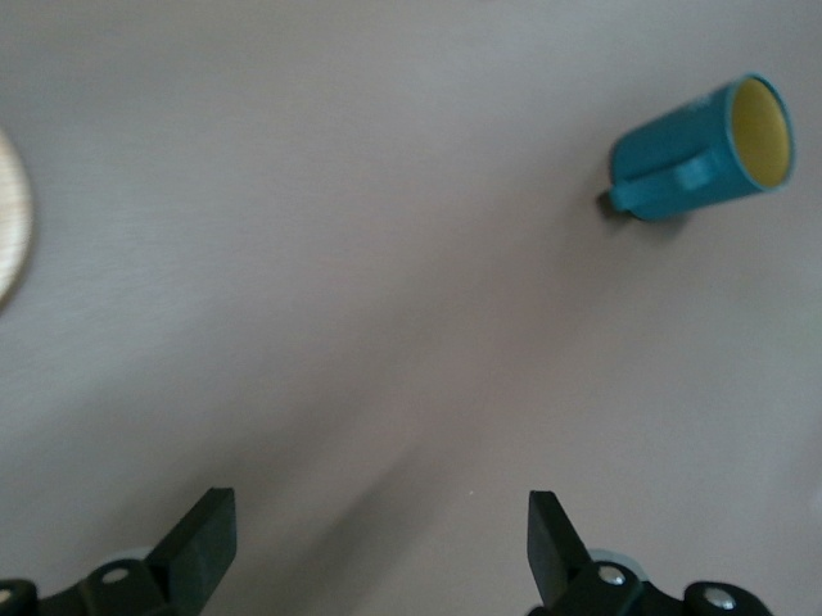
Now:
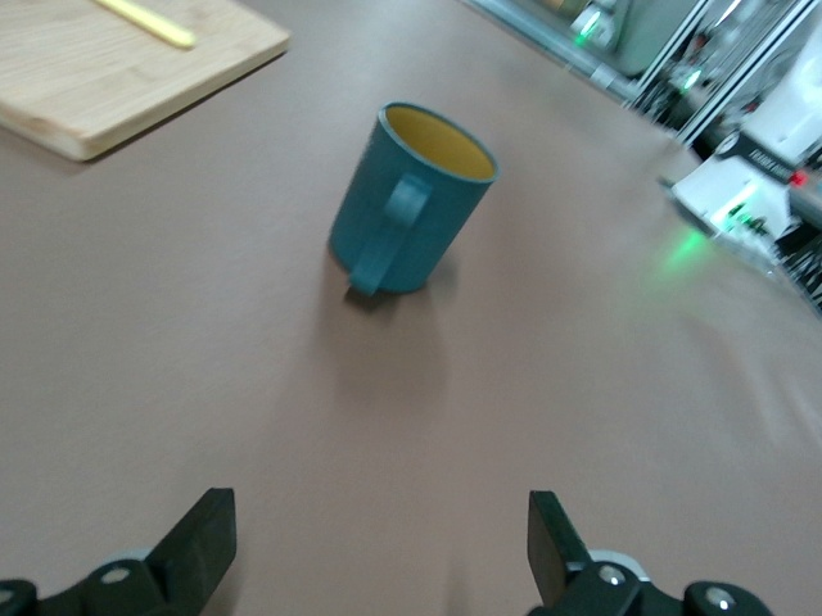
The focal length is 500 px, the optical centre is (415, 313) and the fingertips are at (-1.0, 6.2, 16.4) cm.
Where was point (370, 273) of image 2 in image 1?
[629, 197]
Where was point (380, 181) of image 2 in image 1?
[688, 138]
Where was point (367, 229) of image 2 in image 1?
[652, 164]
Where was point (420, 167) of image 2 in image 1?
[725, 151]
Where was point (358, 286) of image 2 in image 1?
[612, 198]
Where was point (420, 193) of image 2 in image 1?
[711, 172]
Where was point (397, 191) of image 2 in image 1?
[694, 161]
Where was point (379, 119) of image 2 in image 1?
[729, 85]
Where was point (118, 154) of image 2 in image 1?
out of view
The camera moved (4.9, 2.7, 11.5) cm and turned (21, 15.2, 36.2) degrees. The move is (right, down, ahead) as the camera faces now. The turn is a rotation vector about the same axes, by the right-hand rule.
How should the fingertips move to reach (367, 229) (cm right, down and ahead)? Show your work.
Match in image 1: (652, 164)
Lens distortion: small
Without the rotation = (652, 164) rotated by (-21, -15.2, -36.2) degrees = (439, 287)
Disparity in x = 439 - 367 = 72 px
Pixels from centre = 439 - 415 = 24 px
Depth = (focal length * move right - pixels from centre * move ahead) / disparity = (500 * 4.9 - 24 * 11.5) / 72 = (2450 - 276) / 72 = 2174 / 72 = 30.2 cm
Right of the camera = (x - centre x) * depth / focal length = (367 - 415) * 30.2 / 500 = -2.9 cm
Down from the camera = (y - centre y) * depth / focal length = (229 - 313) * 30.2 / 500 = -5.1 cm
From the fingertips = (right, down, depth) - fingertips = (-2.9, -5.1, 30.2) - (-1.0, 6.2, 16.4) = (-1.9, -11.3, 13.8) cm
Between the fingers? no
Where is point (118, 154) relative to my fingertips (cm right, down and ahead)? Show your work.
Match in image 1: out of view, so can't triangulate
Depth by eye: about 30.0 cm
Right of the camera: about -18.0 cm
Down from the camera: about -9.7 cm
From the fingertips = (right, down, depth) - fingertips = (-18.0, -9.7, 30.0) - (-1.0, 6.2, 16.4) = (-17.0, -15.9, 13.6) cm
Between the fingers? no
